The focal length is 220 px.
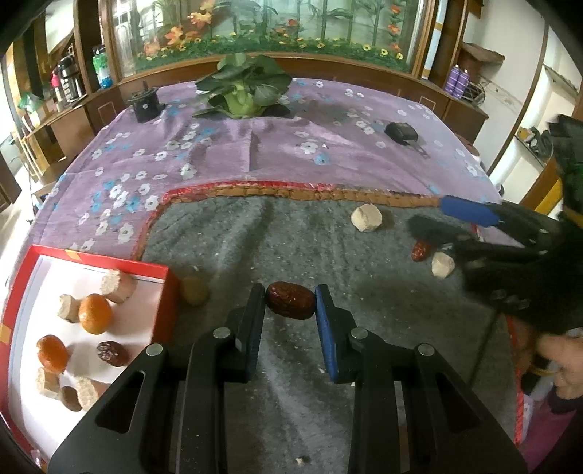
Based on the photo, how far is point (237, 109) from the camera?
31.4 cm

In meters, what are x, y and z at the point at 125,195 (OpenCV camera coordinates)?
(-0.209, -0.054, 0.228)

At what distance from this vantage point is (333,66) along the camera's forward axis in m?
0.935

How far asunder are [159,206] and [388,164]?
0.281 m

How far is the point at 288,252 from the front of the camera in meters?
0.193

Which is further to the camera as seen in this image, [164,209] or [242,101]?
[242,101]

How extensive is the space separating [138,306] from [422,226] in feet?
0.749

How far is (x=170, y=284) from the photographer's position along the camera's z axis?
0.141 metres

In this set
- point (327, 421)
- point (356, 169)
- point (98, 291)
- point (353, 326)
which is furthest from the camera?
point (356, 169)

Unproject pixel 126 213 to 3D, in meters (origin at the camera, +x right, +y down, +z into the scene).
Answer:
(-0.191, -0.029, 0.213)

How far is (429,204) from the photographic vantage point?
23.0 cm

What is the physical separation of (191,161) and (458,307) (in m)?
0.353

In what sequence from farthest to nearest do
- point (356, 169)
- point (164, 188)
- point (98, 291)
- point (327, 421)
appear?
point (356, 169), point (164, 188), point (98, 291), point (327, 421)

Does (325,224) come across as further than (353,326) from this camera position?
Yes

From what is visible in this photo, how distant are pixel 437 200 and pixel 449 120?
1.324 metres

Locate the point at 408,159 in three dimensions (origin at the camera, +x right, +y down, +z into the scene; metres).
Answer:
(0.191, -0.125, 0.306)

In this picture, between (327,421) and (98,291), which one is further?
(98,291)

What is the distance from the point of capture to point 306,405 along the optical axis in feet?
0.397

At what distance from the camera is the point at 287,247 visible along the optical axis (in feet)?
0.639

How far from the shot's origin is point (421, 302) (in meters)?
0.171

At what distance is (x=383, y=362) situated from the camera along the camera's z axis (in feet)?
0.202

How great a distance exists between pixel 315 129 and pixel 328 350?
12.43 inches

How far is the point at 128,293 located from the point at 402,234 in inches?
10.40
